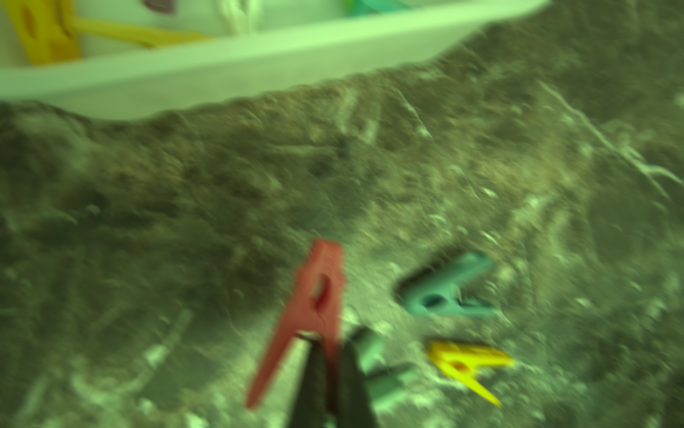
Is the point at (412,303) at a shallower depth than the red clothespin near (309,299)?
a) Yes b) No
b
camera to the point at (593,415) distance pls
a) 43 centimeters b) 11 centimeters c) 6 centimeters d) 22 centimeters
d
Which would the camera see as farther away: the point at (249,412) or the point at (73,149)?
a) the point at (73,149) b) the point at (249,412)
b
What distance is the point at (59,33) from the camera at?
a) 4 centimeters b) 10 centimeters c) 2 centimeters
b
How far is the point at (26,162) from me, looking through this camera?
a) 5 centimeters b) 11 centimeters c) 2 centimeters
b
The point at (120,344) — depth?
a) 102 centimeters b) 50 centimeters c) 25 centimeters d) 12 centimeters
d
